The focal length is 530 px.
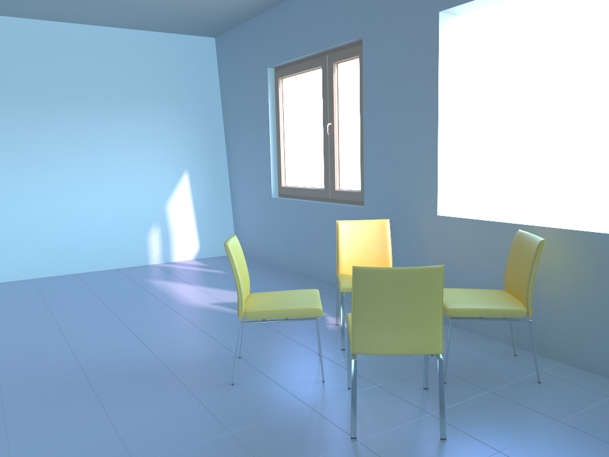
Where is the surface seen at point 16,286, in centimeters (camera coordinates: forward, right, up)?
(484, -264, -53)

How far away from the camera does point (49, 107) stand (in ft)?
17.0

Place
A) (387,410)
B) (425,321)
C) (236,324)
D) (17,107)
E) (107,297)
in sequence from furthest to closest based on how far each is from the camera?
(17,107)
(107,297)
(236,324)
(387,410)
(425,321)

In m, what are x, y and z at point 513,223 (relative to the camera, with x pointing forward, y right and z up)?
(2.95, 1.17, 0.03)

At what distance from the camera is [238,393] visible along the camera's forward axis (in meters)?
2.52

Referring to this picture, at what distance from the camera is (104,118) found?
5.44m

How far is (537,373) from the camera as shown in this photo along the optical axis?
2546 mm

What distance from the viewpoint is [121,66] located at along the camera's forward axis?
5.54 m

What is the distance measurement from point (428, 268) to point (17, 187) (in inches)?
175

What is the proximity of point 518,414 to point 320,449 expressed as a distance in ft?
2.91

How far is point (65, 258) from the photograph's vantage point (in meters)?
5.27

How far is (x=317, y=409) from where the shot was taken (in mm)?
2342

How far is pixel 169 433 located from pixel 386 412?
92 cm

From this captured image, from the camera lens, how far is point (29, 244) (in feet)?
16.7

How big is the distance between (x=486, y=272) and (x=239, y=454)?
1.85 metres

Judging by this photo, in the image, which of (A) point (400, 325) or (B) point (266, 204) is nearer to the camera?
(A) point (400, 325)

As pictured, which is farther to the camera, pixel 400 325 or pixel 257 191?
pixel 257 191

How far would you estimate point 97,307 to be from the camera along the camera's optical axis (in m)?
4.06

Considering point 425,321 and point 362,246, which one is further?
point 362,246

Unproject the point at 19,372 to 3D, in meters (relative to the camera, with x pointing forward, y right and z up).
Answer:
(2.85, -1.54, -0.78)

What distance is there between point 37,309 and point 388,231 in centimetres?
276

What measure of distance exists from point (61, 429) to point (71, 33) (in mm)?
4367

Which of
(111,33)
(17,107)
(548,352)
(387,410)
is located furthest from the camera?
(111,33)
